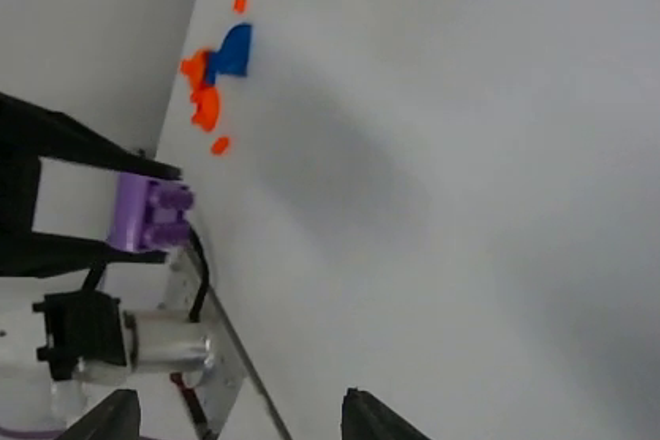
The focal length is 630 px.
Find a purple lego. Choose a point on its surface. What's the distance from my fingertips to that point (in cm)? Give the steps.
Where the fingertips would meet: at (240, 400), depth: about 14.9 cm
Purple lego: at (151, 208), depth: about 25.9 cm
Ahead = object depth - fingertip depth = 25.9 - 14.9 = 11.0 cm
Right of the fingertips: about -3.9 cm
Down from the fingertips: about -6.4 cm
Total distance = sqrt(ahead^2 + right^2 + down^2) = sqrt(11.0^2 + (-3.9)^2 + (-6.4)^2) = 13.3 cm
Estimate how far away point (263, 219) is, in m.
0.554
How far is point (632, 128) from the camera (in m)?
0.272
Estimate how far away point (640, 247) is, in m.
0.270
